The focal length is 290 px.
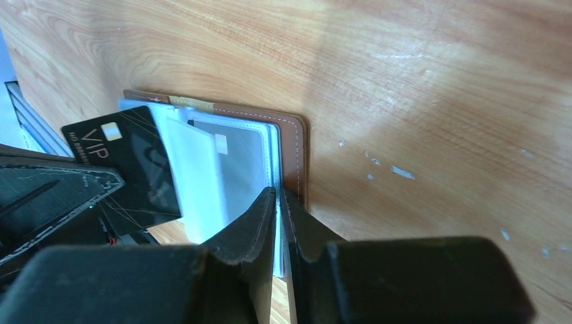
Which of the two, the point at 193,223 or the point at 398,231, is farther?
the point at 193,223

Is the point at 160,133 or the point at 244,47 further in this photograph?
the point at 160,133

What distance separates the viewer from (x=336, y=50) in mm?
109

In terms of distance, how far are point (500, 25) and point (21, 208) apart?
0.25m

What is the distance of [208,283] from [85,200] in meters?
0.19

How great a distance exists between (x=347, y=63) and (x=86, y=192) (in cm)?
18.2

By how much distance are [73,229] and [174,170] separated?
0.659ft

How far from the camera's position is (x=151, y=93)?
0.650 feet

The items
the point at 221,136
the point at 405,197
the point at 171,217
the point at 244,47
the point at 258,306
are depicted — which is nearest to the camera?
the point at 258,306

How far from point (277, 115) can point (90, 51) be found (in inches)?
7.94

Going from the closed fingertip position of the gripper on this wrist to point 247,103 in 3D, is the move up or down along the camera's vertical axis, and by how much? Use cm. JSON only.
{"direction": "up", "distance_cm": 4.7}

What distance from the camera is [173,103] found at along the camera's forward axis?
0.18m

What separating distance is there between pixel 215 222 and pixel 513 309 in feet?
0.57

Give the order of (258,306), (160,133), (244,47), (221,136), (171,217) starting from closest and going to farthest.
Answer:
(258,306) → (244,47) → (221,136) → (160,133) → (171,217)

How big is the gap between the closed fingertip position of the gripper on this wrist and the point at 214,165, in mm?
41

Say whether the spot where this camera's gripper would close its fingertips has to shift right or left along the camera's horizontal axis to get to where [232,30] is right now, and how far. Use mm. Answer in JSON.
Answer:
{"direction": "left", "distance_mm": 18}

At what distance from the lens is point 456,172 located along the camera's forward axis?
0.322 feet

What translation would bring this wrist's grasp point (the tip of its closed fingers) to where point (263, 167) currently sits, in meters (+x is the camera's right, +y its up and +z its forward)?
(-0.004, 0.015, -0.004)

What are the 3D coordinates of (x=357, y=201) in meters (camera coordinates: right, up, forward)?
(0.033, -0.018, 0.128)

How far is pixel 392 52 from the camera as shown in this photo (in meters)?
0.10

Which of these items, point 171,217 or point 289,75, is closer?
point 289,75

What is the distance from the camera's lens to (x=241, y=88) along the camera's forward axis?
0.482 ft

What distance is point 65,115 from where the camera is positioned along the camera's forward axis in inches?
13.44

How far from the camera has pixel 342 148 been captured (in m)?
0.12

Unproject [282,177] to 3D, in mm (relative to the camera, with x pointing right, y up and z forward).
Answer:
(0, -9, 144)

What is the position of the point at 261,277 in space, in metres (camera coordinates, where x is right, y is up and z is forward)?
(-0.006, -0.034, 0.084)

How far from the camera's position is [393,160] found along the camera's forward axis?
11.1 centimetres
